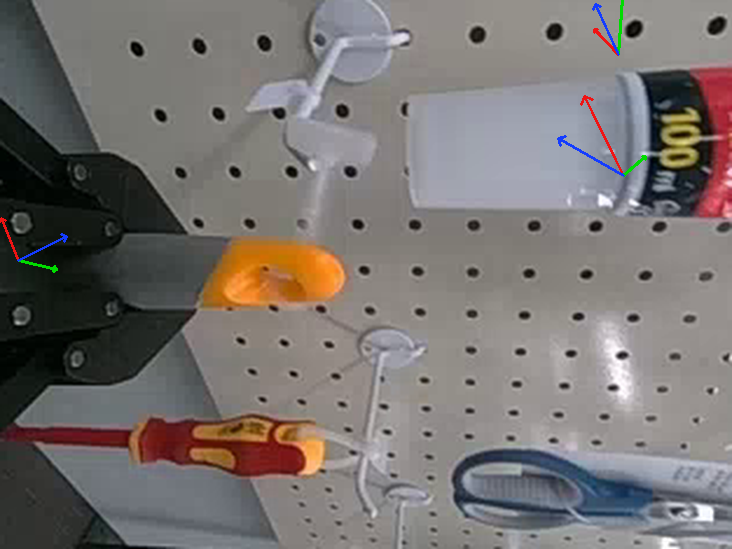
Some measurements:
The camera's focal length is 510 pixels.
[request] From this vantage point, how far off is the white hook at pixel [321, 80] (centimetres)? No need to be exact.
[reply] 17 centimetres
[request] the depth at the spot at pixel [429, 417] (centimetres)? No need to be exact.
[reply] 34 centimetres
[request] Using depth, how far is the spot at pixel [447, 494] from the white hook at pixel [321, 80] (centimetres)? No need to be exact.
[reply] 35 centimetres
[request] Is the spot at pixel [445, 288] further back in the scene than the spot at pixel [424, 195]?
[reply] Yes
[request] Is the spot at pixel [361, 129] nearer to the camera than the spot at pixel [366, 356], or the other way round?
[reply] The spot at pixel [361, 129]
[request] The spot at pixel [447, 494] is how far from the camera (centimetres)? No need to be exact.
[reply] 40 centimetres
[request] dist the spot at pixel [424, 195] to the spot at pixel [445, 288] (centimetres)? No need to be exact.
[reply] 15 centimetres
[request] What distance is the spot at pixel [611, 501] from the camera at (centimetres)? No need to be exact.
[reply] 22 centimetres
